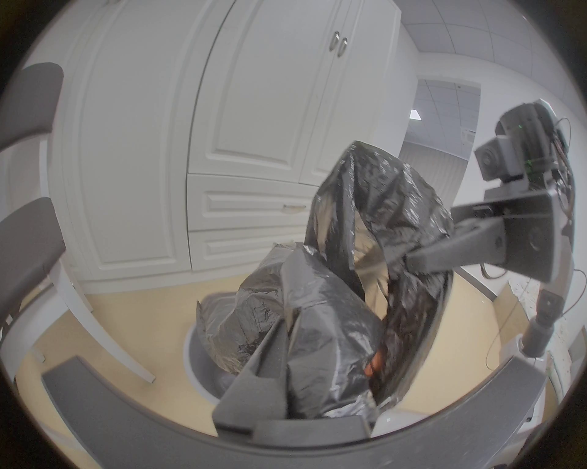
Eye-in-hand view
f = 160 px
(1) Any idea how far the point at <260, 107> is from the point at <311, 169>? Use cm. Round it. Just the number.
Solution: 31
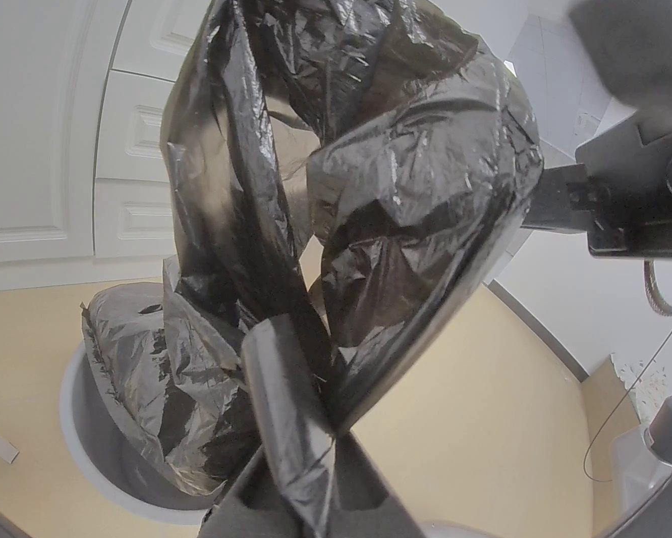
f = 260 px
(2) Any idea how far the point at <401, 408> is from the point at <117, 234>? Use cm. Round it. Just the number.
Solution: 77
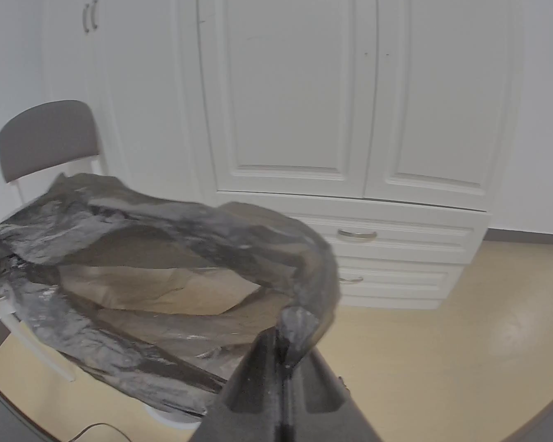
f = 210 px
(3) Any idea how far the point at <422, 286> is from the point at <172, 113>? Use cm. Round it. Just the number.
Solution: 94
